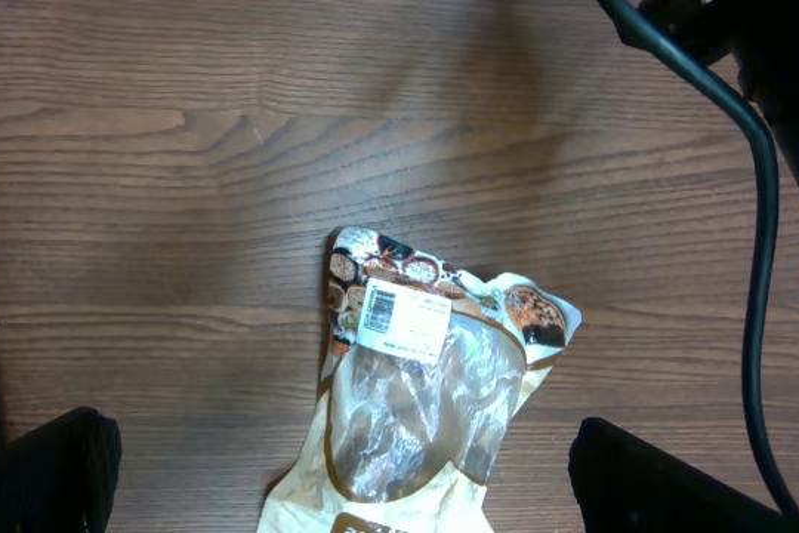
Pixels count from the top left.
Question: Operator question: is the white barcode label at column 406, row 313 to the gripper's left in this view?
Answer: no

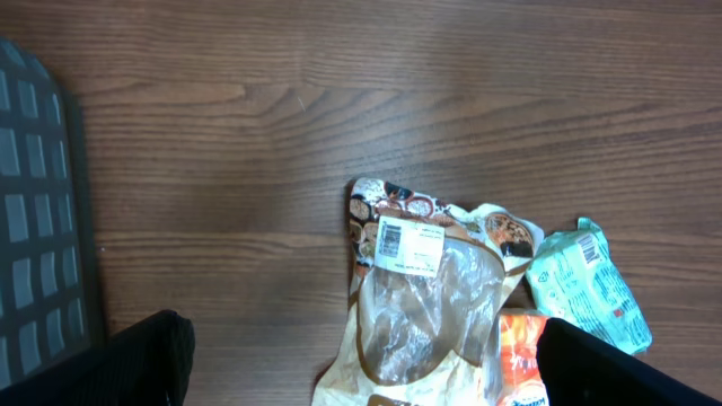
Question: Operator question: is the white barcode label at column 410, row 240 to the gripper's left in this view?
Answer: no

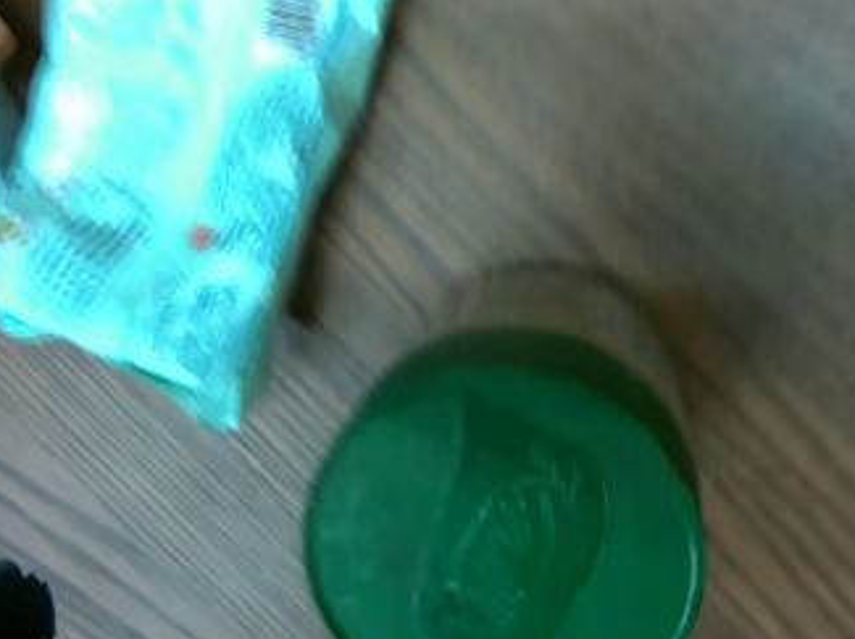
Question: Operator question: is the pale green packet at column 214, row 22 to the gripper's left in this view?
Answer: yes

